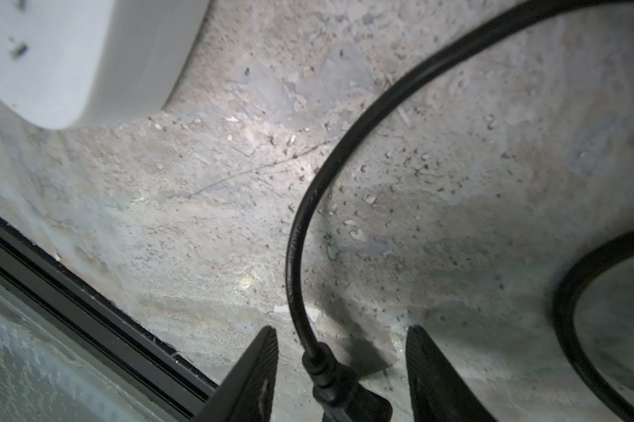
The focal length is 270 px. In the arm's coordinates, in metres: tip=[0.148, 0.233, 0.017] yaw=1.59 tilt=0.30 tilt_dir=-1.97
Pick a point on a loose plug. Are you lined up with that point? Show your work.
Loose plug: at (344, 391)
Where the gripper would land: (347, 314)
Offset right in the image ≈ 0.004 m
Offset up in the image ≈ -0.015 m
Image right, in the arm's axes = (cos(yaw), sin(yaw)) = (cos(1.59), sin(1.59)) = (-0.019, 1.000)
Image up, in the arm's axes = (-sin(yaw), cos(yaw)) = (-1.000, -0.019)
Move = offset right * image right + offset up * image up = 0.004 * (-0.019, 1.000) + (-0.015) * (-1.000, -0.019) = (0.015, 0.004) m
New position = tip + move = (0.148, 0.233) + (0.015, 0.004) = (0.163, 0.237) m
Distance to move = sqrt(0.015^2 + 0.004^2) = 0.016 m
Lined up (within 0.02 m)? 0.016 < 0.02, so yes
